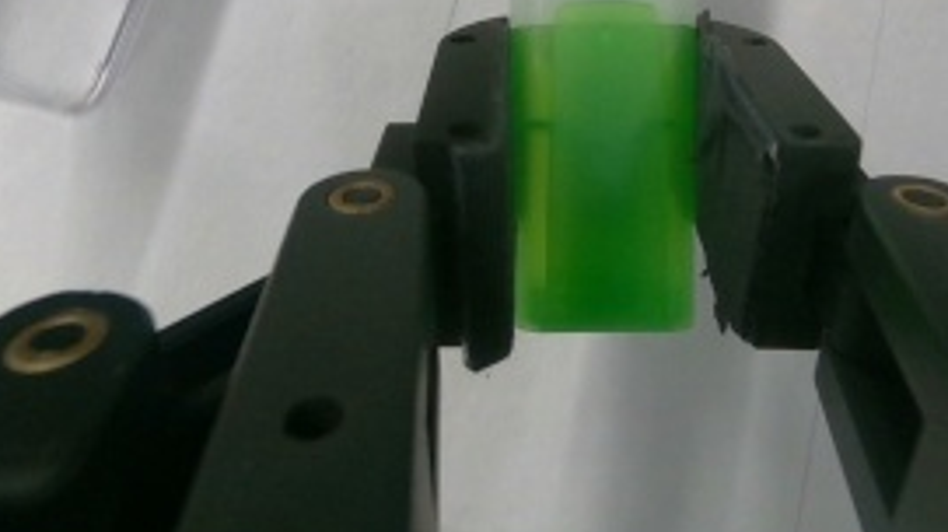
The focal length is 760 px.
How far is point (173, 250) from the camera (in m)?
0.172
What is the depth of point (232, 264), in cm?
16.9
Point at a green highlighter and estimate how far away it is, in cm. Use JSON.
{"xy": [603, 71], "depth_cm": 9.0}
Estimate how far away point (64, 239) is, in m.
0.177
